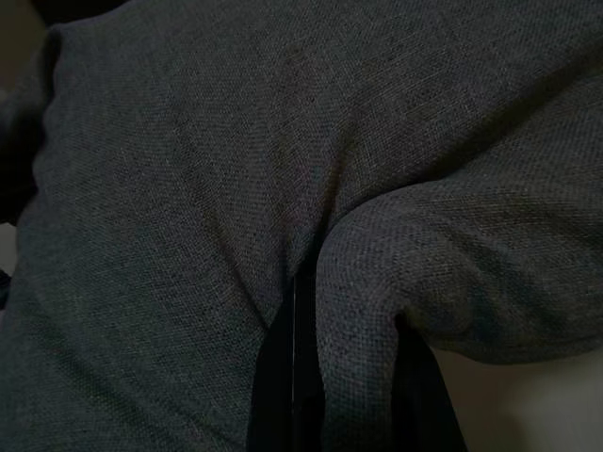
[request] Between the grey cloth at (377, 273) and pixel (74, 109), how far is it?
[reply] ~0.109 m
